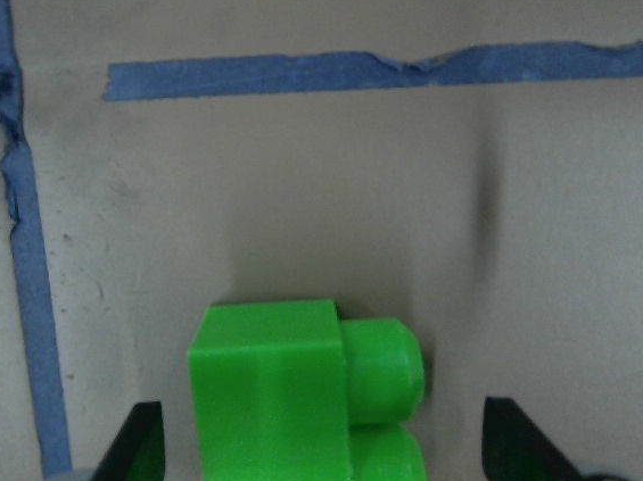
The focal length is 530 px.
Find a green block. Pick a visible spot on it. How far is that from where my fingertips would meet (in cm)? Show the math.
Where the fingertips would meet: at (320, 412), depth ≈ 16.0 cm
Green block: at (287, 375), depth ≈ 12.7 cm
Ahead = object depth - fingertip depth = 12.7 - 16.0 = -3.3 cm
Right of the fingertips ≈ -1.0 cm
Down from the fingertips ≈ -2.1 cm
Total distance = √(ahead² + right² + down²) = √((-3.3)² + (-1.0)² + (-2.1)²) = 4.0 cm
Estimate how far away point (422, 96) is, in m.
0.144
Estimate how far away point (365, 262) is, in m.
0.154
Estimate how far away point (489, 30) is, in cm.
14.0
